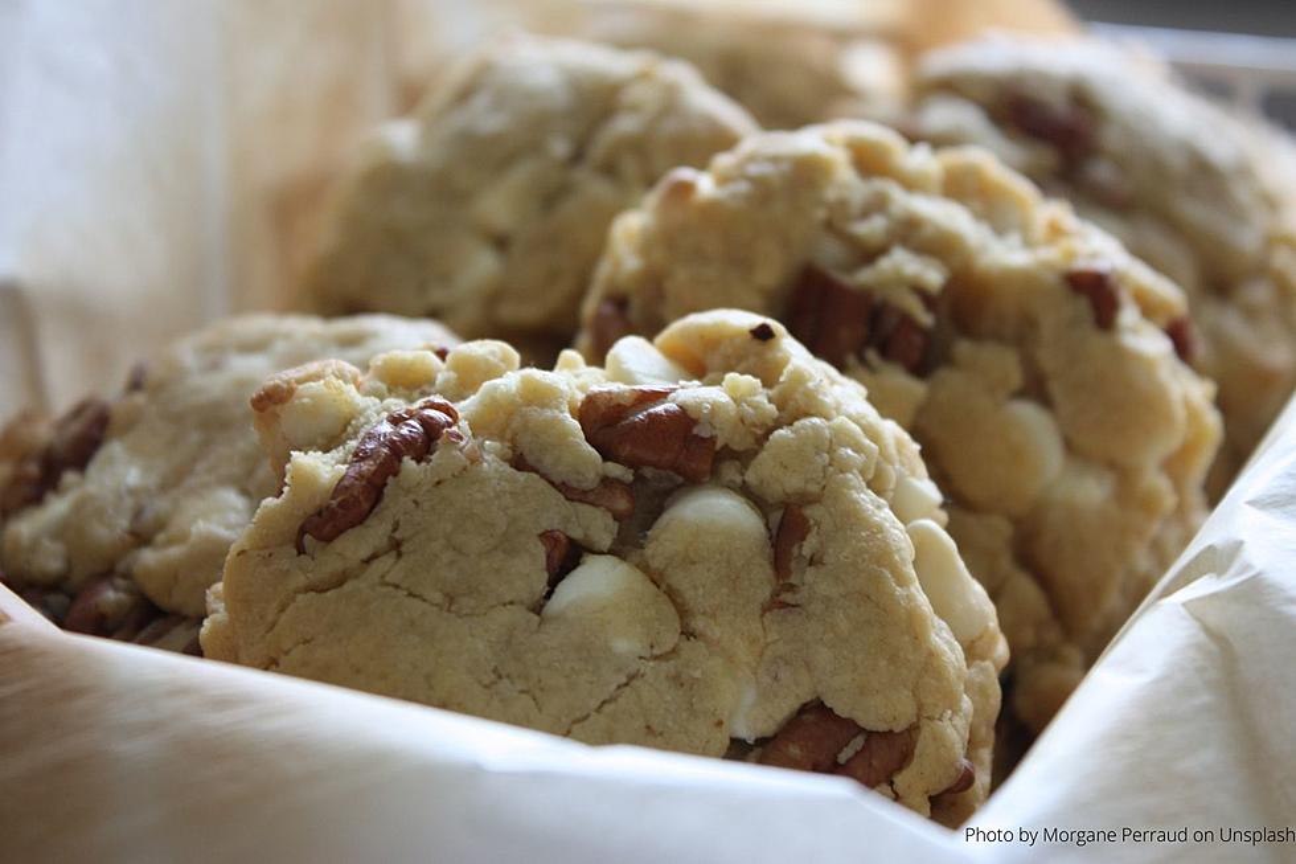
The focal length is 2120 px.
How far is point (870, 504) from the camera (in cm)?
19.7
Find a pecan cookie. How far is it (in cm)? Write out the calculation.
Location: (626, 557)
Edge pixels: (262, 504), (996, 623)
Size in pixels = sqrt((996 - 262)^2 + (623 - 504)^2) = 744 px
Real size ≈ 6.8 cm
Depth = focal length * real size / size in pixels = 2120 * 6.8 / 744 = 19.4 cm
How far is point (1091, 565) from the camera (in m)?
0.236
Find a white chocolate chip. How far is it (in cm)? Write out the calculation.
Location: (616, 605)
Edge pixels: (562, 580), (677, 634)
Size in pixels = sqrt((677 - 562)^2 + (634 - 580)^2) = 127 px
Real size ≈ 1.1 cm
Depth = focal length * real size / size in pixels = 2120 * 1.1 / 127 = 18.4 cm
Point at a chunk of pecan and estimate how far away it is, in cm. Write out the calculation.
Location: (378, 466)
Edge pixels: (298, 551), (443, 400)
Size in pixels = sqrt((443 - 298)^2 + (551 - 400)^2) = 209 px
Real size ≈ 1.9 cm
Depth = focal length * real size / size in pixels = 2120 * 1.9 / 209 = 19.3 cm
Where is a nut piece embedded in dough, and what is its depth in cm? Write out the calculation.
Location: (646, 430)
Edge pixels: (582, 402), (710, 461)
Size in pixels = sqrt((710 - 582)^2 + (461 - 402)^2) = 141 px
Real size ≈ 1.3 cm
Depth = focal length * real size / size in pixels = 2120 * 1.3 / 141 = 19.5 cm
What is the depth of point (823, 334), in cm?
23.3
